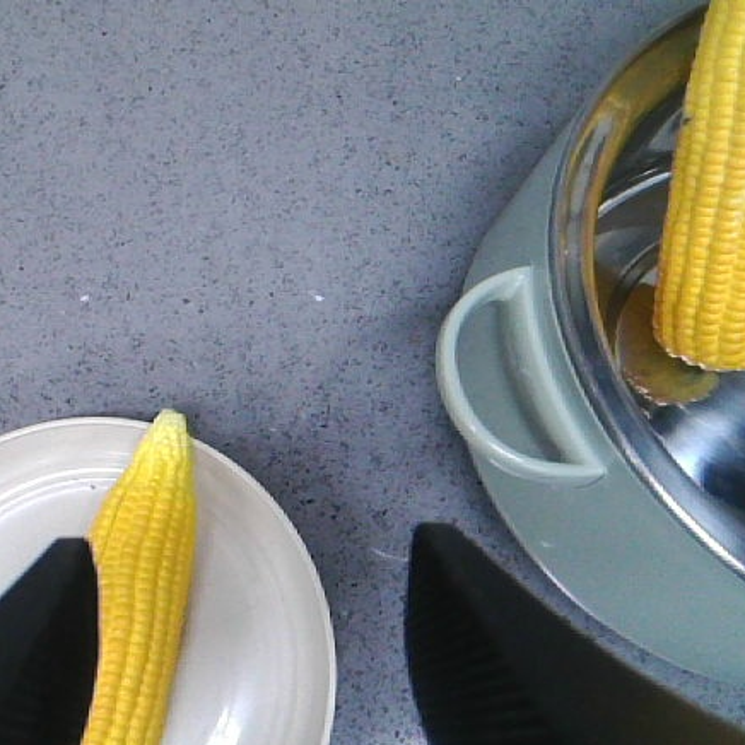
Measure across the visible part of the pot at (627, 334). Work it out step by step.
Actual span: about 20.6 cm
Edges: (627, 62), (627, 636)
Span in the image = 636 - 62 = 574 px
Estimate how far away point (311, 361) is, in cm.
40.3
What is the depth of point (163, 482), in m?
0.334
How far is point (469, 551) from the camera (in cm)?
10.8
